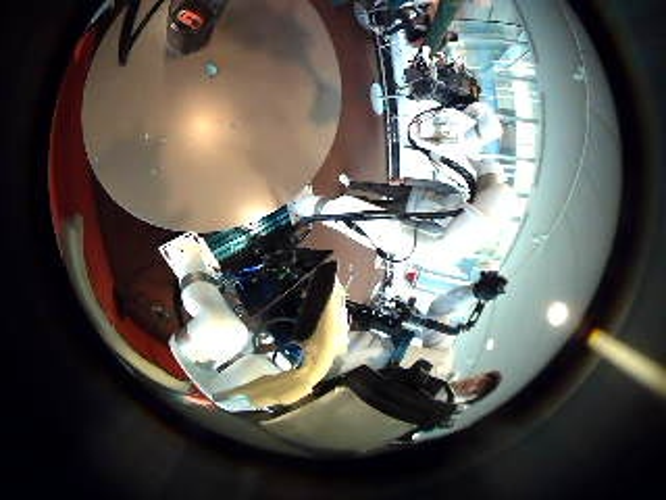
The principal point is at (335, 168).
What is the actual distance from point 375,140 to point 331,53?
2344 millimetres

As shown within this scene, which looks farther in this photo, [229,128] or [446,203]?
[446,203]

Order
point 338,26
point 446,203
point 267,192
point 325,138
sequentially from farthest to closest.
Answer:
point 338,26 → point 446,203 → point 325,138 → point 267,192

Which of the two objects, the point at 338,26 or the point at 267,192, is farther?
the point at 338,26

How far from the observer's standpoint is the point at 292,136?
19.51 inches

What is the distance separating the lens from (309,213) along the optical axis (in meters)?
0.549

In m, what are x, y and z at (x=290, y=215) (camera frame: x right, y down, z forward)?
(-0.179, 0.183, 0.600)

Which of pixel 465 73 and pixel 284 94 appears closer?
pixel 465 73

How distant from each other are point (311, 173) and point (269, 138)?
205 mm

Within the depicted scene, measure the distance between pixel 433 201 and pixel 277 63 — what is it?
1504 mm

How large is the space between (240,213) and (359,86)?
2.411m

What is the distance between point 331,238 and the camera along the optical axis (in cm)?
200.4

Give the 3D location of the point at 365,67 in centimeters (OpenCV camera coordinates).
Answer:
(50.8, -173.0, 235.9)

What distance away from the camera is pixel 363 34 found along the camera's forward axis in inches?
88.98

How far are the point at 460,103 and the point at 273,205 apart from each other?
63.8 centimetres

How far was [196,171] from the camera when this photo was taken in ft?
0.921

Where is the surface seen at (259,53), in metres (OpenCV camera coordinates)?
(-0.218, -0.334, 0.356)

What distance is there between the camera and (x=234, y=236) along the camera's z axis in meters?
0.423

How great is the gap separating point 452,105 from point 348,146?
1.765 meters

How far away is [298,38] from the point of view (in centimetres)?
45.0

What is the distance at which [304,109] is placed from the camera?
523 mm

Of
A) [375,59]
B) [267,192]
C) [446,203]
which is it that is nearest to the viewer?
[267,192]

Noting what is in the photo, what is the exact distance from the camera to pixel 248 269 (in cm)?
44.3
